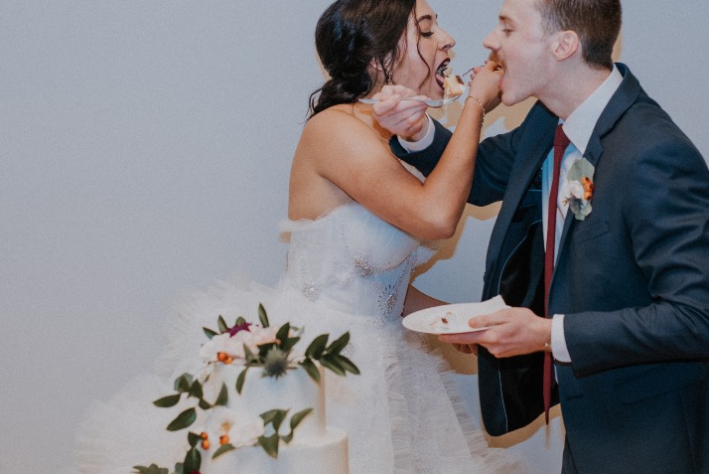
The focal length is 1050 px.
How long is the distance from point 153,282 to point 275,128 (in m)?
0.74

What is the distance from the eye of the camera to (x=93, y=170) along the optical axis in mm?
3939

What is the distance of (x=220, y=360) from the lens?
2.07 metres

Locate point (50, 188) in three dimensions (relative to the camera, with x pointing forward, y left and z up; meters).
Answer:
(3.96, 1.14, 0.18)

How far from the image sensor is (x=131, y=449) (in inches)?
103

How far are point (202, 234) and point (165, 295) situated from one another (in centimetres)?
27

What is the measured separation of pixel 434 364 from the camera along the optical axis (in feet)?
10.6

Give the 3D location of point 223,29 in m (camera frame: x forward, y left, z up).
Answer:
(3.87, 0.48, 0.77)

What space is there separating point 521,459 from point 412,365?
42cm

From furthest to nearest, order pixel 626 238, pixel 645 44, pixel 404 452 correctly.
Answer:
pixel 645 44 → pixel 404 452 → pixel 626 238

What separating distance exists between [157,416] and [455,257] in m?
1.53

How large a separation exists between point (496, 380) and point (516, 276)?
0.30 m

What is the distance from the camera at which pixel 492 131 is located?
3.84 m

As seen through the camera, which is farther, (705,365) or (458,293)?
(458,293)

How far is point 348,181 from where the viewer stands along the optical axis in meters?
3.10

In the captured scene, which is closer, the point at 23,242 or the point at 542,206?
the point at 542,206

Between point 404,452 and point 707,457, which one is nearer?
point 707,457

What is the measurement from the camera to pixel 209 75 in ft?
12.8

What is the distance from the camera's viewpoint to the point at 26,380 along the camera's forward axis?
4.02 meters

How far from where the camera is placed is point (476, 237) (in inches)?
152

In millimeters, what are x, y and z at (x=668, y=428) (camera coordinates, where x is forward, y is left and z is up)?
(2390, -717, -437)

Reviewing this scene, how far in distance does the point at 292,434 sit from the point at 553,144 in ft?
3.87

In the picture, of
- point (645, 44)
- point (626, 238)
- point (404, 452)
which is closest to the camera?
point (626, 238)
